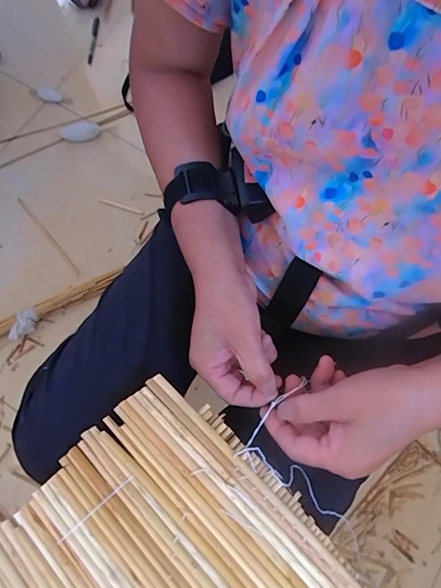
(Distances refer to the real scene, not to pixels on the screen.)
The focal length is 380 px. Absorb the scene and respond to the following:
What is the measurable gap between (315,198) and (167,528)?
0.26 meters

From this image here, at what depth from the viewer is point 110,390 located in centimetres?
31.6

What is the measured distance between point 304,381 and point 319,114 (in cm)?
20.0

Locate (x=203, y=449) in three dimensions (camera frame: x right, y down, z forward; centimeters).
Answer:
(-1.3, 11.6, 28.8)

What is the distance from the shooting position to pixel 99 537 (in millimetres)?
272

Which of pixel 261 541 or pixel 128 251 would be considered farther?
pixel 128 251

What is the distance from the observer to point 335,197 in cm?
28.7

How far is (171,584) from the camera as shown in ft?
0.86

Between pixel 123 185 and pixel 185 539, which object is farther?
pixel 123 185

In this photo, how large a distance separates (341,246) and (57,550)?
30.4cm

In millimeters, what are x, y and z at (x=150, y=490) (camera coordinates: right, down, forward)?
(-51, 143, 280)

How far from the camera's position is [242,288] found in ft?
1.02

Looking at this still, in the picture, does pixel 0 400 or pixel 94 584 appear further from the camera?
pixel 0 400

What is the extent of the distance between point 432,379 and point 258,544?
6.53 inches

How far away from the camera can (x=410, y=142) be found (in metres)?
0.23

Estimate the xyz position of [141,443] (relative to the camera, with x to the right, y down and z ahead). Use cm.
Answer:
(-6.0, 11.2, 28.9)

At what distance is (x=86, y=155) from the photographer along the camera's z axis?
888mm

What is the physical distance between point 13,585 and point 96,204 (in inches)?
28.18

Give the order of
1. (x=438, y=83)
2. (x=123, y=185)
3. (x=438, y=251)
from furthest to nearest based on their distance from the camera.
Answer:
(x=123, y=185) > (x=438, y=251) > (x=438, y=83)

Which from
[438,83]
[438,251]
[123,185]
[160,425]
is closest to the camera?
[438,83]

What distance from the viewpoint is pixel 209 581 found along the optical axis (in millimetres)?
261

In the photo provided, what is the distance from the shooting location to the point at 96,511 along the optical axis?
275mm

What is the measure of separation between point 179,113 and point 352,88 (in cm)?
17.4
